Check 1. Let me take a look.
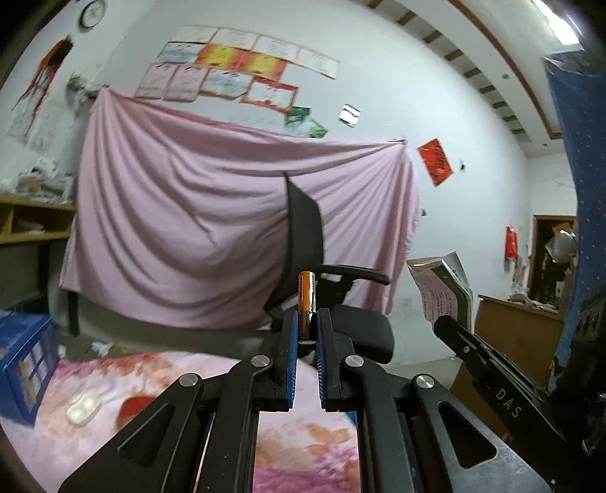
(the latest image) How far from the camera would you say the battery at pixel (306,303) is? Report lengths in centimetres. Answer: 12.3 centimetres
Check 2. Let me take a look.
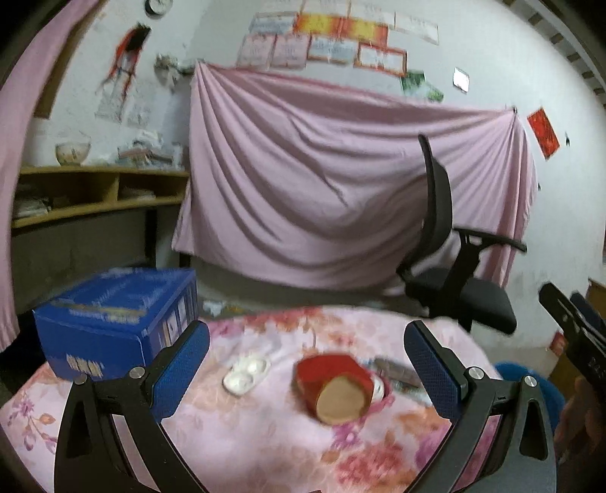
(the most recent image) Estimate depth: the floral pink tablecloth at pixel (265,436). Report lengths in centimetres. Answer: 14.8 centimetres
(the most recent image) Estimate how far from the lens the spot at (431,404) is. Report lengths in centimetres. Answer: 19.5 centimetres
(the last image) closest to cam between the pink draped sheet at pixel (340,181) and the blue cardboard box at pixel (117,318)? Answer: the blue cardboard box
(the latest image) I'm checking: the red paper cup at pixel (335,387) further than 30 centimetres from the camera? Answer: no
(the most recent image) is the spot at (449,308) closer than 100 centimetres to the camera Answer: yes
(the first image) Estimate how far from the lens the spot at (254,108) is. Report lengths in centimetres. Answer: 105.0 centimetres
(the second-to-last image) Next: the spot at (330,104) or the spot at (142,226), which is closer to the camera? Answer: the spot at (142,226)
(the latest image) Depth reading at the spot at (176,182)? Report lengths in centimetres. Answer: 101.3 centimetres
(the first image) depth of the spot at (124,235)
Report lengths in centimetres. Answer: 83.1 centimetres
